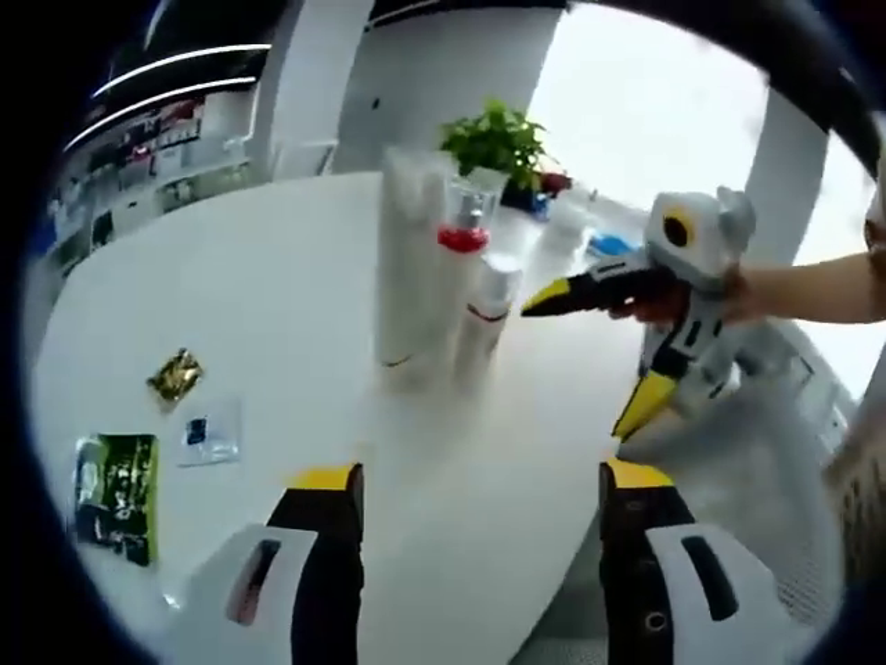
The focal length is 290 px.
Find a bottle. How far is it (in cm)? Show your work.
Location: (485, 317)
Edge pixels: (463, 311), (503, 326)
Size in pixels = √((503 − 463)² + (326 − 311)²) = 43 px
True size ≈ 3.3 cm
Depth = focal length × true size ÷ size in pixels = 290 × 3.3 ÷ 43 = 22.3 cm
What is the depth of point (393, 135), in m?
2.337
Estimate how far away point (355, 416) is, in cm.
21.8
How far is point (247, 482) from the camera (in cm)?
14.3
